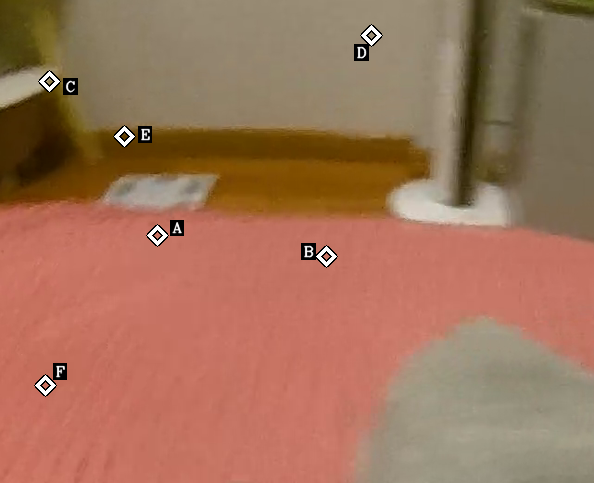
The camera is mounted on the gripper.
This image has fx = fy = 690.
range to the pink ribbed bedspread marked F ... 31.4 cm
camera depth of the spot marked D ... 167.6 cm
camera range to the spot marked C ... 166.6 cm
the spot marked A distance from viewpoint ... 43.7 cm
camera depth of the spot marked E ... 187.1 cm
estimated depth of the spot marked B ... 40.9 cm
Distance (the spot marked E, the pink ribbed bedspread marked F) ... 163.7 cm
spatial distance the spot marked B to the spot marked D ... 138.1 cm
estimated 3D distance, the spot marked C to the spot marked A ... 140.8 cm
